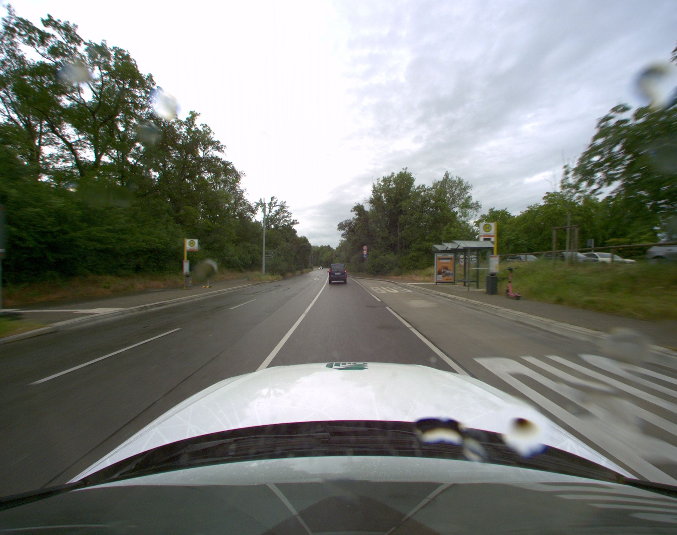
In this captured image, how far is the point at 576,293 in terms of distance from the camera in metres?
8.10

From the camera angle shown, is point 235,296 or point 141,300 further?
point 235,296

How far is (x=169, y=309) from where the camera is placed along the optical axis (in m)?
9.71

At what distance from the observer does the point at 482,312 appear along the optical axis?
7.98m

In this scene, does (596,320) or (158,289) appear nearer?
(596,320)

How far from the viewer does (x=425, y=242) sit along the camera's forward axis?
2860 centimetres

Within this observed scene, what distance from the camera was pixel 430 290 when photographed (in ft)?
45.9

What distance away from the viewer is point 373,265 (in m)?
33.7

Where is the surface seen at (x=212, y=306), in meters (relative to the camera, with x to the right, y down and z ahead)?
(-5.26, 1.59, 10.23)

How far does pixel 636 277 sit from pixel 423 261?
827 inches

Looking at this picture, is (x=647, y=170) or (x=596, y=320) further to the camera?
(x=647, y=170)

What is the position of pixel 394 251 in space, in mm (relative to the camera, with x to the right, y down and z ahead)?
(7569, -2108, 37462)

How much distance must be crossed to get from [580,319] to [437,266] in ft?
39.1

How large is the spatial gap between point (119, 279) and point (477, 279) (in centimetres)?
2277

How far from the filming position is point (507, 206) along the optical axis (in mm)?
56177

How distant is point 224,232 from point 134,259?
20.7 meters

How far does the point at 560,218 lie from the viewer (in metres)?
35.6

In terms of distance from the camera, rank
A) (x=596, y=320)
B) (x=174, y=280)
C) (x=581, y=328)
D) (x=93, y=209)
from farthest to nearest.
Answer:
(x=174, y=280) > (x=93, y=209) > (x=596, y=320) > (x=581, y=328)

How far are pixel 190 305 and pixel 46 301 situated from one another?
606cm

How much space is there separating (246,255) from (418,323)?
40747mm

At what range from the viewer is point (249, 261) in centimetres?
3998

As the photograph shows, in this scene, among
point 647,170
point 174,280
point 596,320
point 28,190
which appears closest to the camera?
point 596,320

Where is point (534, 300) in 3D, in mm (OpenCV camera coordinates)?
(7002, 1261, 9282)
